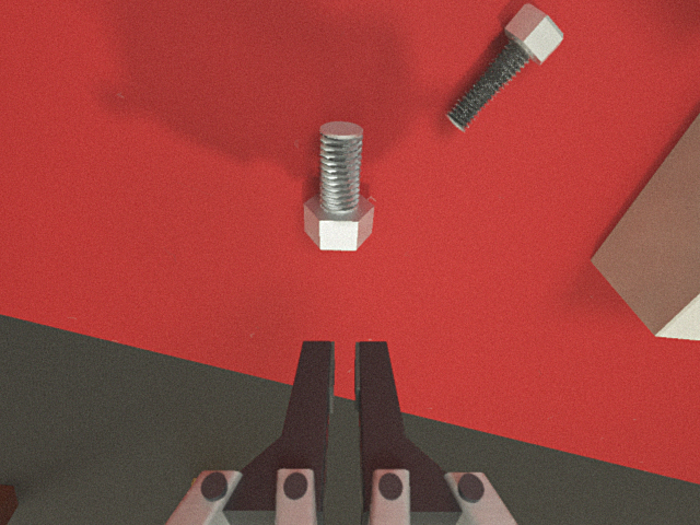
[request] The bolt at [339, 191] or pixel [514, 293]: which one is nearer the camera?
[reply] bolt at [339, 191]
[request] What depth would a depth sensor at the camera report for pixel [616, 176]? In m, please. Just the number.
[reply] 0.154
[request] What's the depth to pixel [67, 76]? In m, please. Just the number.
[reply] 0.126
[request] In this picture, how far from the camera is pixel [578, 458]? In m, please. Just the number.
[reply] 1.878
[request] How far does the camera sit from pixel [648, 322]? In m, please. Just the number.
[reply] 0.149
